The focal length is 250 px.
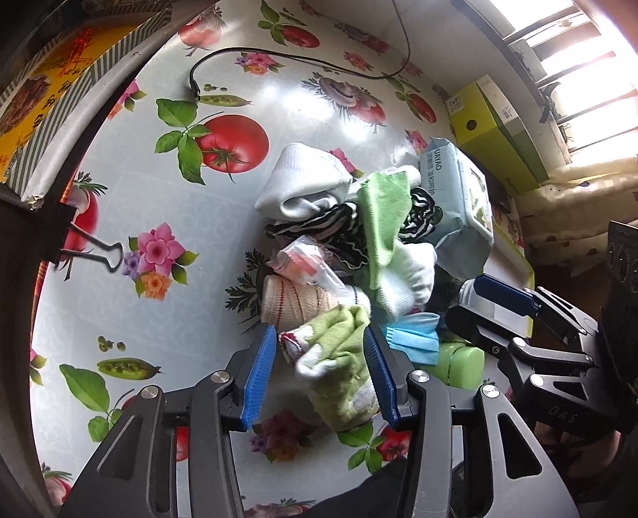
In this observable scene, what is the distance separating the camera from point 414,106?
331mm

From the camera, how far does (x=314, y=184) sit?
15.4cm

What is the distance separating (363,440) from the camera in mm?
204

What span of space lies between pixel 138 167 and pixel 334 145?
194 mm

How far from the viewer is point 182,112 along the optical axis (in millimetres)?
172

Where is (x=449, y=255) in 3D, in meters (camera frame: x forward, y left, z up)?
(0.241, -0.144, 0.013)

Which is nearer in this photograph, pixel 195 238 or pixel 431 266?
pixel 195 238

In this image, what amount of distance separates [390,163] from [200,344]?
278 mm

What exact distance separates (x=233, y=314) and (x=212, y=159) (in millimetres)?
131

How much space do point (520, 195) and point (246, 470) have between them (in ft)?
2.582

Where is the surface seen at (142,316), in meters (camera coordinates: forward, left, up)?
(0.145, 0.130, -0.036)

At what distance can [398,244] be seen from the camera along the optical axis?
0.207m

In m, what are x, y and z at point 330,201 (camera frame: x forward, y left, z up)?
(0.162, -0.009, 0.044)

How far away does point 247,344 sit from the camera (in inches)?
6.96

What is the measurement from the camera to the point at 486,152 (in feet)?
1.182

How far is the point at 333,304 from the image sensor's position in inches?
6.14

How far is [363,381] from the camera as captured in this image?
0.146 meters

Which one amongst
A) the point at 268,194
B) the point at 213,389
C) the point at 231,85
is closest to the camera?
the point at 213,389

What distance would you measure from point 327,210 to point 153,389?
139 millimetres

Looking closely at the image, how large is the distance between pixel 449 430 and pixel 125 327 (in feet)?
0.655

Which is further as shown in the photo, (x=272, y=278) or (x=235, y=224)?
(x=235, y=224)

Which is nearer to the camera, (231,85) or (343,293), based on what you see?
(343,293)

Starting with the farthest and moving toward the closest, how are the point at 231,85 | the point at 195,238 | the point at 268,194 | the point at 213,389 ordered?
the point at 231,85
the point at 195,238
the point at 268,194
the point at 213,389
